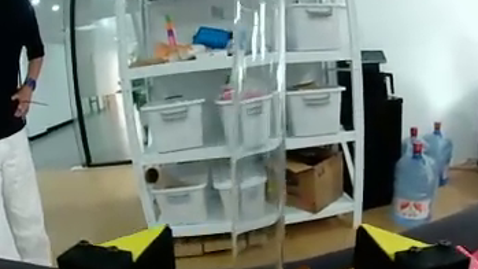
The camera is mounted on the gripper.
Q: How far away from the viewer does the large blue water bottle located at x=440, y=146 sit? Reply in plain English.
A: About 1807 mm.
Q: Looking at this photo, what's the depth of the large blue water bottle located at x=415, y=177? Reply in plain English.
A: About 1418 mm.
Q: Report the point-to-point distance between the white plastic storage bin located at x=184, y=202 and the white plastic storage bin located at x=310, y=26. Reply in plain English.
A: approx 1069 mm
